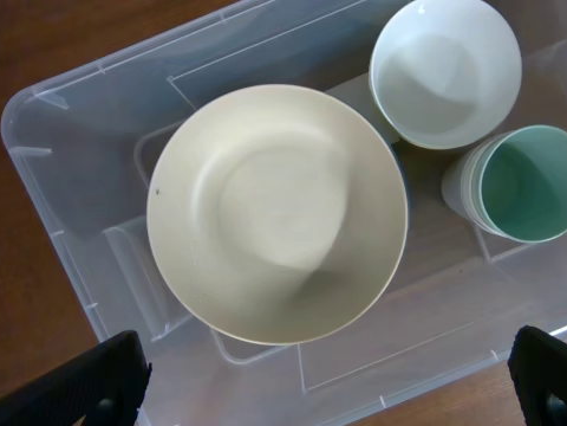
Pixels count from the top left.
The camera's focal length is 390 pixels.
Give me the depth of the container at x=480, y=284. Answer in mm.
385 mm
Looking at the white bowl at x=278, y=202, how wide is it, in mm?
205 mm
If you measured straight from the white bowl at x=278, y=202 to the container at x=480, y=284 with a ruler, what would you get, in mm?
217 mm
